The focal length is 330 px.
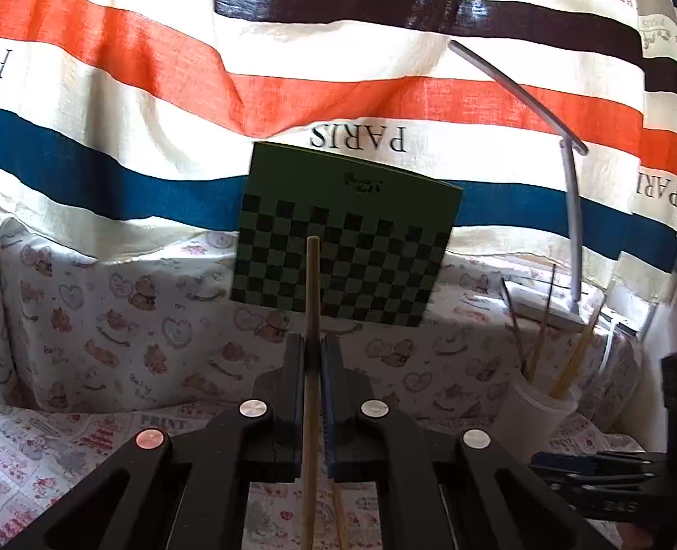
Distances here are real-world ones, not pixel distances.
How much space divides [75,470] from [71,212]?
24.0 cm

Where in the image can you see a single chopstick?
[310, 384]

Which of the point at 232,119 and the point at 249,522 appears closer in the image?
the point at 249,522

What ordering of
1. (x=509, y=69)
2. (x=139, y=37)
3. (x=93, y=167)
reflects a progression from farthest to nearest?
(x=509, y=69), (x=93, y=167), (x=139, y=37)

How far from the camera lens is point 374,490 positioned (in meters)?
0.270

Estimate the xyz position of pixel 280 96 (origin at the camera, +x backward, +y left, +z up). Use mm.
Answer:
(-278, 52, 168)

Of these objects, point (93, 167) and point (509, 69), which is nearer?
point (93, 167)

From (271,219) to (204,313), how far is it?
115mm

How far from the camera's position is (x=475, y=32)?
0.332 metres

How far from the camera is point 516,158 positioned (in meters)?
0.387

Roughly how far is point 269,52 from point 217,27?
59mm

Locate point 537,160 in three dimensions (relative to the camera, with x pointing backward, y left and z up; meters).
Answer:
(-0.384, -0.282, 0.154)

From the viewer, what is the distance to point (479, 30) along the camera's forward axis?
32.9 cm

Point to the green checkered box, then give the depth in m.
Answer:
[347, 249], 0.263 m

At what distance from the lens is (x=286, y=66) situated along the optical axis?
0.260 meters

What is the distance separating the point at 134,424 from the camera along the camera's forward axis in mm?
280

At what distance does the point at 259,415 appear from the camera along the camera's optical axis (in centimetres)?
7.4

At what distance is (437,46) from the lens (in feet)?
1.091

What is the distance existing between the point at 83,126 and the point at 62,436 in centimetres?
31.6
